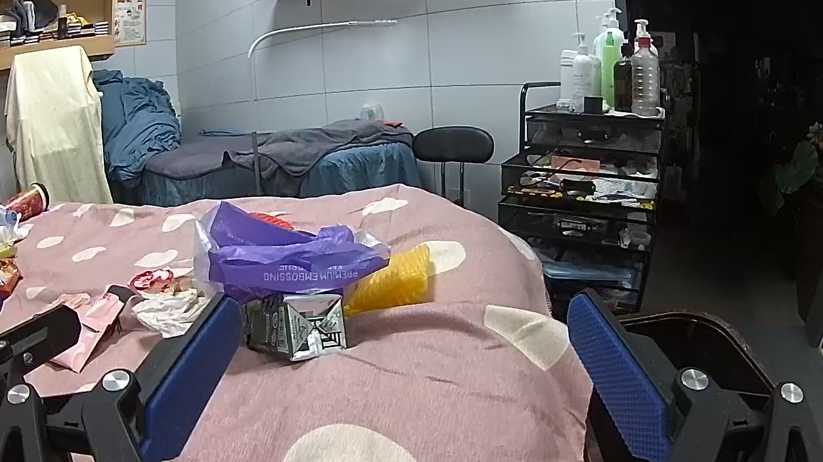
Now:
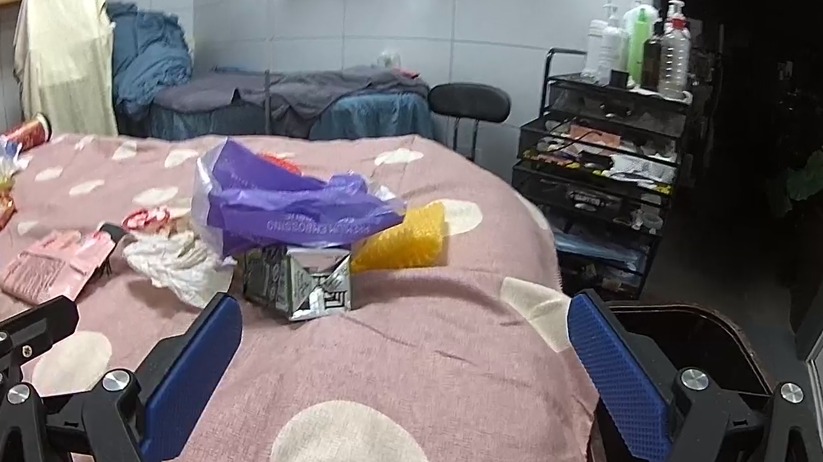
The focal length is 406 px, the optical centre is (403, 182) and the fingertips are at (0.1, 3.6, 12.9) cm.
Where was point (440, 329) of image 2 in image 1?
[429, 358]
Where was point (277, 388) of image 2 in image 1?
[282, 419]
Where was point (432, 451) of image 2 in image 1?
out of view
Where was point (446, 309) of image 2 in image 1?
[434, 340]
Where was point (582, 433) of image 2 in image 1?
[576, 441]
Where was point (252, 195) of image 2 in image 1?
[248, 251]
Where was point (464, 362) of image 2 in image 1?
[452, 384]
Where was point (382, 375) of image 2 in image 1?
[377, 401]
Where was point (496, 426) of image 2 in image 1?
[485, 438]
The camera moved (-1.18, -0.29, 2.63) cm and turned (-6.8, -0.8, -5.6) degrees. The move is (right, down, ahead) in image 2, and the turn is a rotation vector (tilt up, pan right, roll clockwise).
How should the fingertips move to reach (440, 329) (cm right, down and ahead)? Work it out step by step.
In image 1: (429, 358)
Lens distortion: too large to triangulate
Estimated depth ≈ 23.7 cm
Right of the camera ≈ 2.2 cm
Down from the camera ≈ 9.1 cm
Offset = (right, down, depth) - fingertips = (2.2, 9.1, 23.7) - (0.1, 3.6, 12.9) = (2.1, 5.5, 10.8) cm
Between the fingers? no
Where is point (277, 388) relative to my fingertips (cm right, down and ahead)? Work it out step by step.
In image 1: (282, 419)
Lens distortion: too large to triangulate
Estimated depth ≈ 16.9 cm
Right of the camera ≈ -6.1 cm
Down from the camera ≈ 9.9 cm
Offset = (right, down, depth) - fingertips = (-6.1, 9.9, 16.9) - (0.1, 3.6, 12.9) = (-6.2, 6.3, 4.0) cm
Between the fingers? no
